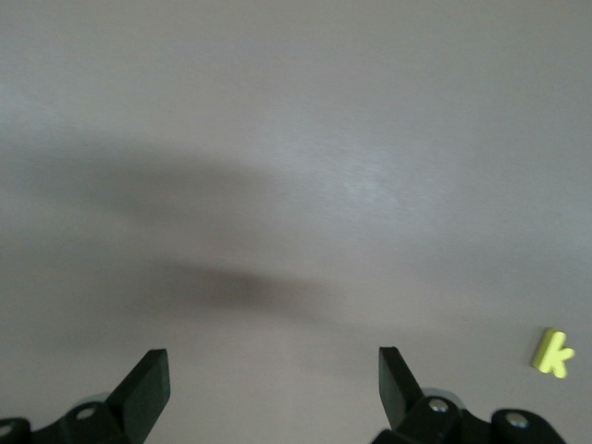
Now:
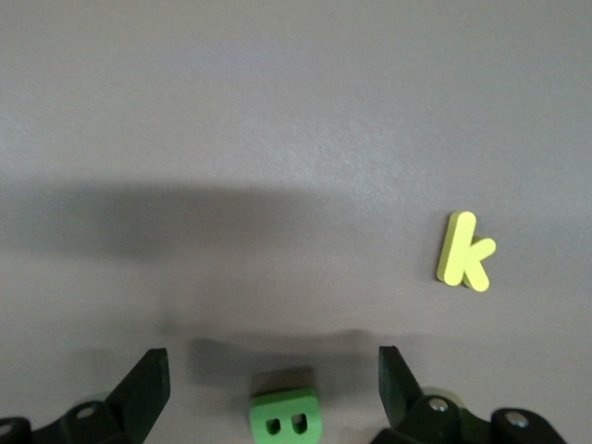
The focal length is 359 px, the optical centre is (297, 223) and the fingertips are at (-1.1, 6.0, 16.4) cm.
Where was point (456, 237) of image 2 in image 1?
[550, 345]
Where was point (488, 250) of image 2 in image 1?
[569, 354]
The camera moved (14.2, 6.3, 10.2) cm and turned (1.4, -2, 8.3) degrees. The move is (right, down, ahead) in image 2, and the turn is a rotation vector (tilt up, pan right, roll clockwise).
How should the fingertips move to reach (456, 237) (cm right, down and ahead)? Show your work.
In image 1: (550, 345)
Lens distortion: small
With the camera's turn undone = (550, 345) rotated by (-1.4, 2, -8.3) degrees = (588, 318)
Shift in x = 588 - 456 = 132 px
Pixels from centre = 588 - 297 = 291 px
Depth = (focal length × move right - pixels from centre × move ahead) / shift = (359 × 14.2 - 291 × 10.2) / 132 = (5097.8 - 2968.2) / 132 = 2129.6 / 132 = 16.1 cm
Right of the camera = (x - centre x) × depth / focal length = (456 - 297) × 16.1 / 359 = 7.1 cm
Down from the camera = (y - centre y) × depth / focal length = (237 - 223) × 16.1 / 359 = 0.6 cm
From the fingertips = (right, down, depth) - fingertips = (7.1, 0.6, 16.1) - (-1.1, 6.0, 16.4) = (8.2, -5.4, -0.3) cm
If I closed now, would that point be between the fingertips? no
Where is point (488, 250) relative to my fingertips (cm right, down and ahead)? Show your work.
In image 1: (569, 354)
Lens distortion: small
With the camera's turn undone = (569, 354) rotated by (-1.4, 2, -8.3) degrees = (609, 325)
Shift in x = 609 - 488 = 121 px
Pixels from centre = 609 - 297 = 312 px
Depth = (focal length × move right - pixels from centre × move ahead) / shift = (359 × 14.2 - 312 × 10.2) / 121 = (5097.8 - 3182.4) / 121 = 1915.4 / 121 = 15.8 cm
Right of the camera = (x - centre x) × depth / focal length = (488 - 297) × 15.8 / 359 = 8.4 cm
Down from the camera = (y - centre y) × depth / focal length = (250 - 223) × 15.8 / 359 = 1.2 cm
From the fingertips = (right, down, depth) - fingertips = (8.4, 1.2, 15.8) - (-1.1, 6.0, 16.4) = (9.5, -4.8, -0.6) cm
If I closed now, would that point be between the fingertips? no
